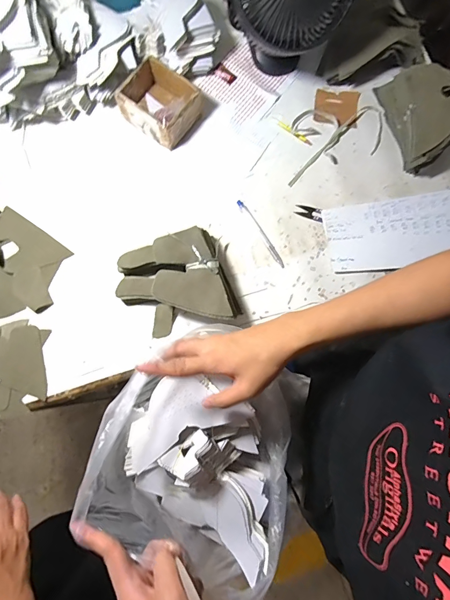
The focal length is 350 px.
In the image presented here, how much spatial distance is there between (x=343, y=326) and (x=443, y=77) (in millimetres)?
533

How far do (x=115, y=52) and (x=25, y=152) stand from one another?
24.8 cm

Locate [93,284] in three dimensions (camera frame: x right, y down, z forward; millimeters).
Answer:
(-227, -27, 597)

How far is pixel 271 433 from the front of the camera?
0.50 meters

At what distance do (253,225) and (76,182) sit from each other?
345mm

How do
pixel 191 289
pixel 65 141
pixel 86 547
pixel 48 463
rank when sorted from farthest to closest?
pixel 48 463
pixel 65 141
pixel 191 289
pixel 86 547

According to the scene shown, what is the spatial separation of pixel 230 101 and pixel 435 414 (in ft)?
2.15

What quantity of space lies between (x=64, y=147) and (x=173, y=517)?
679mm

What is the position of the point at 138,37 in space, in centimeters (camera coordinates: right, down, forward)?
(-15.5, -47.3, 62.3)

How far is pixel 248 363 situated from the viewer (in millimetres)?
387

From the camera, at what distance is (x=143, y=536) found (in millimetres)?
380

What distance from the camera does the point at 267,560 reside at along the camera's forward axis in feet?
1.48

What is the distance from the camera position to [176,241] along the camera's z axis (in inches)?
21.13

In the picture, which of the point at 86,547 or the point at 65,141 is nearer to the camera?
the point at 86,547

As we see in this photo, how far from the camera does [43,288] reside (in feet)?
1.94

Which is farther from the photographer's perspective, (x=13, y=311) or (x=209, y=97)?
(x=209, y=97)

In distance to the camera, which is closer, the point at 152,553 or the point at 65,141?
the point at 152,553

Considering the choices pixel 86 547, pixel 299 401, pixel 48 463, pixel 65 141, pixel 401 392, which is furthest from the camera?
pixel 48 463

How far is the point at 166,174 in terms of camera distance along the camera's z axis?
2.141 ft

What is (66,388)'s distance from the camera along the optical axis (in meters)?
0.56

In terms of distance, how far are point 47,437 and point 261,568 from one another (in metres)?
1.22

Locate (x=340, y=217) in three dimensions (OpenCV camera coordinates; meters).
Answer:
(0.203, -0.145, 0.607)

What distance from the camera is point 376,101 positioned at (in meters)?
0.67
